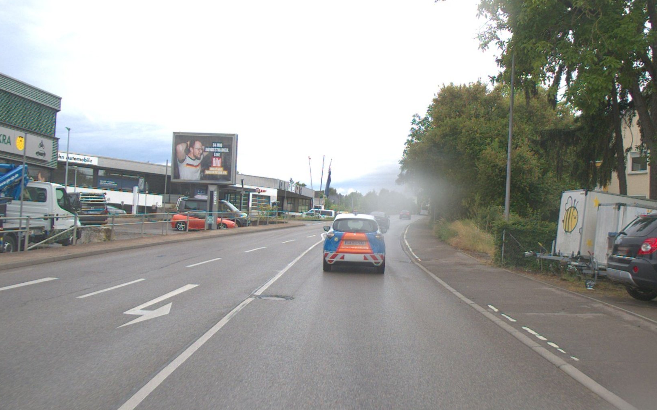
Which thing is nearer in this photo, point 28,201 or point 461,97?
point 28,201

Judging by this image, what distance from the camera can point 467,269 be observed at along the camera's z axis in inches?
743

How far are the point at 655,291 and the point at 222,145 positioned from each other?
28.9 meters

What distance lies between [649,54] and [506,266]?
7.86m

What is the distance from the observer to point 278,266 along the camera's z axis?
18.0 meters

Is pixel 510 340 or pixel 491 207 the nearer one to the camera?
pixel 510 340

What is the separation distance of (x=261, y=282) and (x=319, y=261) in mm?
6025

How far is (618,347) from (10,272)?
11708 mm

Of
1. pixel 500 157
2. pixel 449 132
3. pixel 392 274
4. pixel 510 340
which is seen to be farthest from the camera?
pixel 449 132

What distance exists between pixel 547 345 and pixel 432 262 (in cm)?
1399

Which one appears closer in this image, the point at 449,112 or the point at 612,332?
the point at 612,332

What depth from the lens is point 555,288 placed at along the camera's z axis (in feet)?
45.2

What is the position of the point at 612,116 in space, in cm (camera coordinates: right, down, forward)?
(1078, -321, 2430)

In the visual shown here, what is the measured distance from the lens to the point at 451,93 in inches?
1783

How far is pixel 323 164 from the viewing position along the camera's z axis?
7346 cm

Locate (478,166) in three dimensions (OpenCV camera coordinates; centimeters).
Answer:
(963, -235, 4136)

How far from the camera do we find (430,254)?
25.9 metres

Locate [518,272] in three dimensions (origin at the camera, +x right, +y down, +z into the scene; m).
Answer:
(5.26, 1.78, 17.82)

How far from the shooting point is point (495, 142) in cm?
4036

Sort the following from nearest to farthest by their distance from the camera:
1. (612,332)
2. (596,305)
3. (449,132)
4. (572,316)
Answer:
(612,332)
(572,316)
(596,305)
(449,132)

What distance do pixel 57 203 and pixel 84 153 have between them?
49.2 metres

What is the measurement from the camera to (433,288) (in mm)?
13898

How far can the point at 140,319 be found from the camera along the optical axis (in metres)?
8.92
